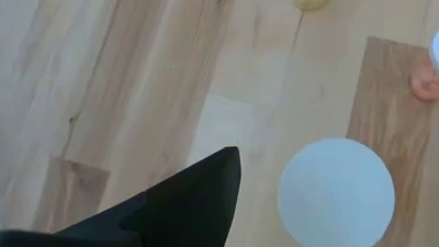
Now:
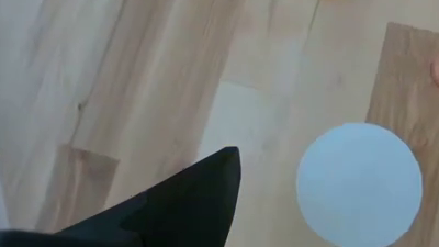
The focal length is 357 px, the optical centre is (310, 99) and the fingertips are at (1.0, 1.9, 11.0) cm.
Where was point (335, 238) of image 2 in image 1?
[314, 246]
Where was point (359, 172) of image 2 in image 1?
[335, 185]
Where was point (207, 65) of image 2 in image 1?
[195, 79]
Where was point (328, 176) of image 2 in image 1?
[307, 189]
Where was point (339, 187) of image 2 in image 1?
[317, 198]
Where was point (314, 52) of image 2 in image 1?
[298, 65]
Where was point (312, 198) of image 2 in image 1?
[293, 208]
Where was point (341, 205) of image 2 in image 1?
[319, 216]
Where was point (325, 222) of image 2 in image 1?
[304, 231]
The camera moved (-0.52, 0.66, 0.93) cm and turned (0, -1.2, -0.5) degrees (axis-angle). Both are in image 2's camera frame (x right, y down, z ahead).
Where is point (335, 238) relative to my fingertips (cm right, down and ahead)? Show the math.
Match in image 1: (314, 246)
Lens distortion: small
Without the rotation = (314, 246) rotated by (0, 1.2, 0.5) degrees = (320, 246)
Shift in x = 320 - 335 = -15 px
Pixels from centre = 320 - 310 = 10 px
Depth = (focal length * move right - pixels from centre * move ahead) / shift = (357 * (-0.52) - 10 * 0.93) / (-15) = (-185.64 - 9.3) / (-15) = -194.94 / (-15) = 13.0 cm
Right of the camera = (x - centre x) * depth / focal length = (335 - 310) * 13.0 / 357 = 0.9 cm
Down from the camera = (y - centre y) * depth / focal length = (238 - 99) * 13.0 / 357 = 5.1 cm
Offset = (right, down, depth) - fingertips = (0.9, 5.1, 13.0) - (1.0, 1.9, 11.0) = (-0.1, 3.2, 2.0) cm
Between the fingers? no
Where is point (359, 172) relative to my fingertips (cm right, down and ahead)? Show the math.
Match in image 1: (335, 185)
Lens distortion: small
Without the rotation = (335, 185) rotated by (0, 1.2, 0.5) degrees = (342, 185)
Shift in x = 342 - 359 = -17 px
Pixels from centre = 342 - 310 = 32 px
Depth = (focal length * move right - pixels from centre * move ahead) / shift = (357 * (-0.52) - 32 * 0.93) / (-17) = (-185.64 - 29.76) / (-17) = -215.4 / (-17) = 12.7 cm
Right of the camera = (x - centre x) * depth / focal length = (359 - 310) * 12.7 / 357 = 1.7 cm
Down from the camera = (y - centre y) * depth / focal length = (172 - 99) * 12.7 / 357 = 2.6 cm
Offset = (right, down, depth) - fingertips = (1.7, 2.6, 12.7) - (1.0, 1.9, 11.0) = (0.7, 0.7, 1.7) cm
Between the fingers? maybe
